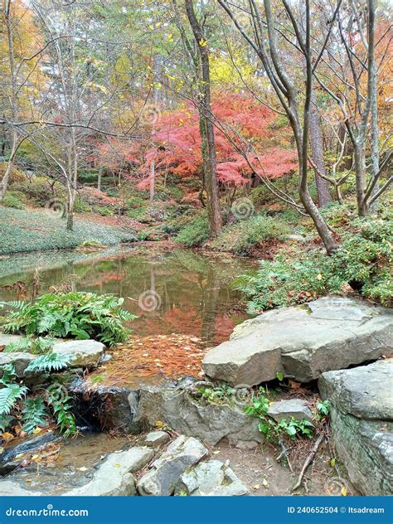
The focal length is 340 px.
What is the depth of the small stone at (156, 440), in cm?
246.5
